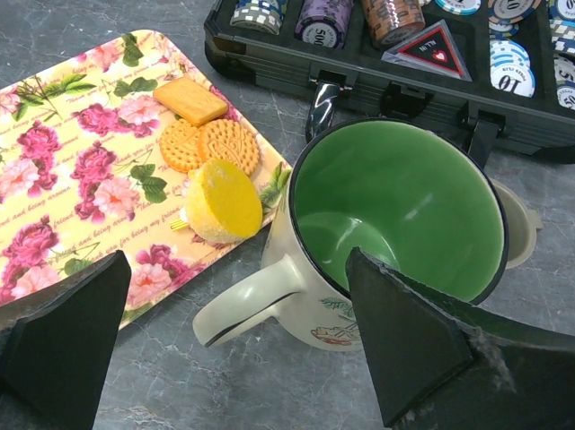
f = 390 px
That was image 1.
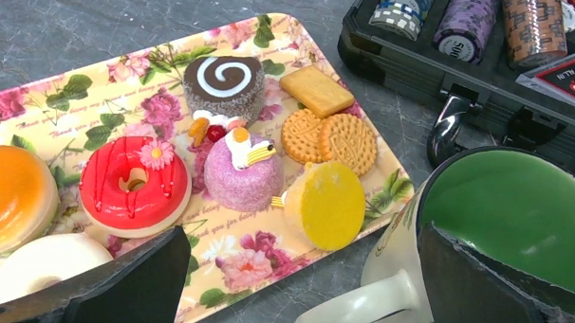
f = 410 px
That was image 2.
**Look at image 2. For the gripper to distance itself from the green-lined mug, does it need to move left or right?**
Left

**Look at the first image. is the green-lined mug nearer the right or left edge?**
Right

